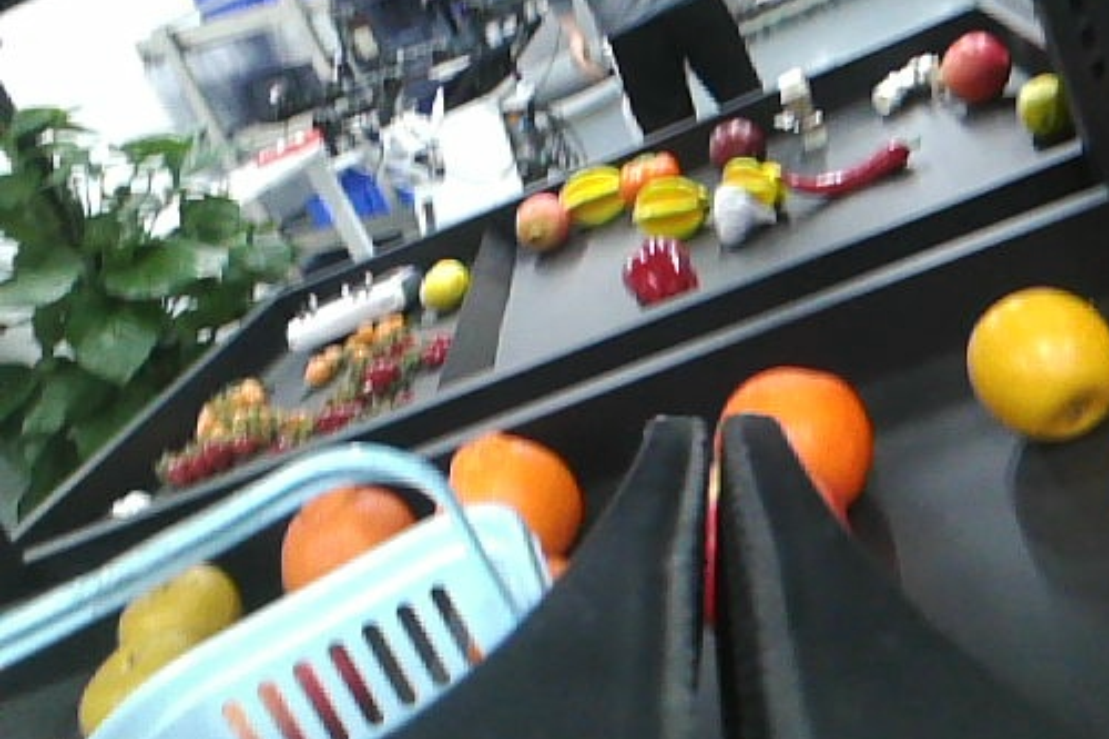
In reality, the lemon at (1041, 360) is 9 centimetres wide.
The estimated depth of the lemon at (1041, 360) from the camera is 61 centimetres.
